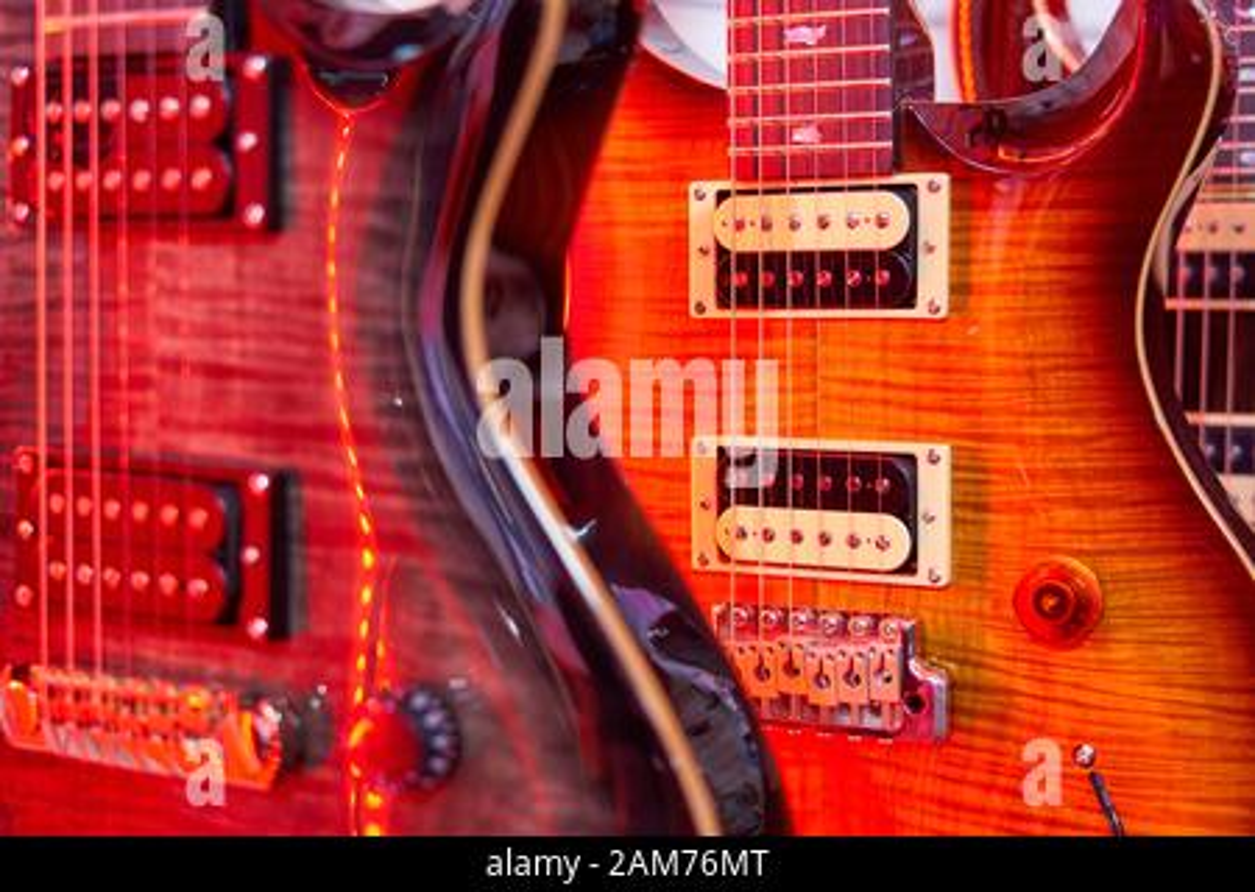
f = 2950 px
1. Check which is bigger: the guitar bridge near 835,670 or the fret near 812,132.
The guitar bridge.
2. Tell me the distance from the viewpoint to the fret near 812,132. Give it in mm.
About 834 millimeters.
